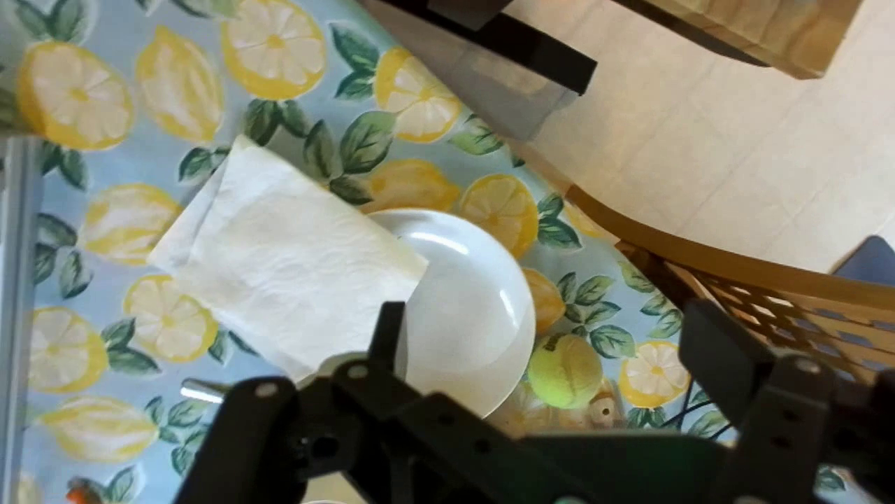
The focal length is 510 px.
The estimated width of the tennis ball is 67 mm.
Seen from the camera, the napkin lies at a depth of 405 mm.
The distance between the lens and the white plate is 459 mm.
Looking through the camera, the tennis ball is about 446 mm away.
